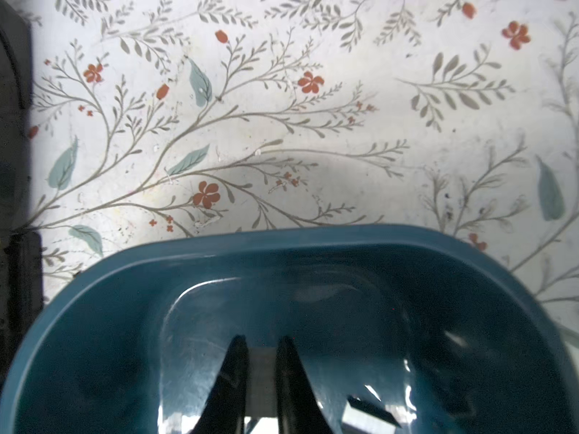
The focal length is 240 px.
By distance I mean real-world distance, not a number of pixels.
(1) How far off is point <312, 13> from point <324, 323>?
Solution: They're about 6.9 inches apart.
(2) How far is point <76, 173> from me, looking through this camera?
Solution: About 5.3 inches.
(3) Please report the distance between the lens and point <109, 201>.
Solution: I'd estimate 5.3 inches.
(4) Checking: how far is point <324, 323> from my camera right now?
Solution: Estimated at 5.2 inches.
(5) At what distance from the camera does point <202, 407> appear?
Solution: 4.9 inches.
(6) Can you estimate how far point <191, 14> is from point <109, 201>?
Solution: Around 4.9 inches.
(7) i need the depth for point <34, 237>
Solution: The camera is 5.0 inches from point <34, 237>.
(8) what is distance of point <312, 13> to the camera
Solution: Estimated at 6.1 inches.
